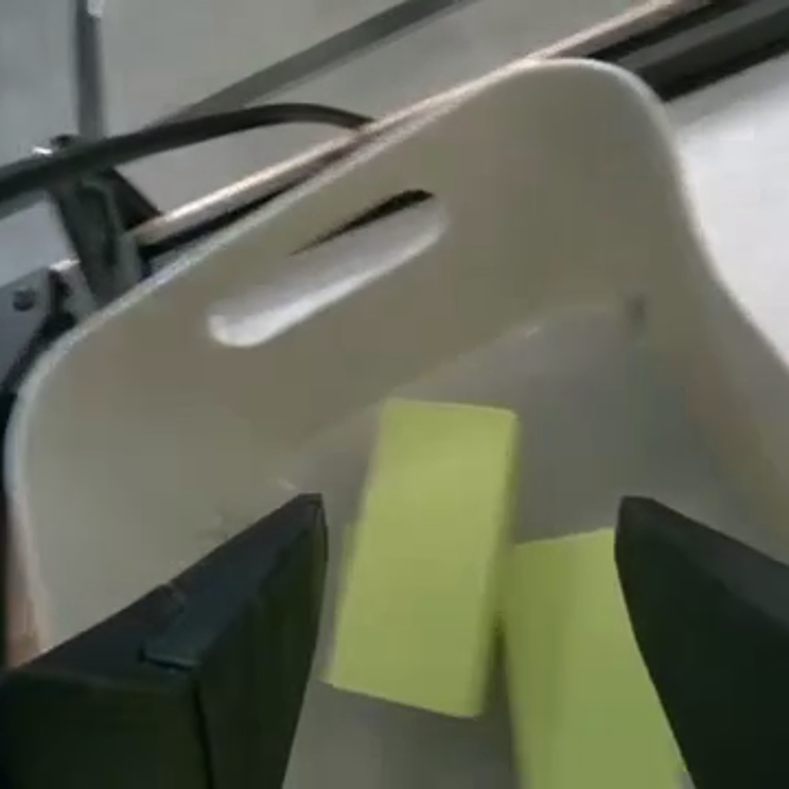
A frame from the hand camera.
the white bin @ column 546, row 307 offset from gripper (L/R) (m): 0.03 to the right
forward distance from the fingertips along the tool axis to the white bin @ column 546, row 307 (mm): 96
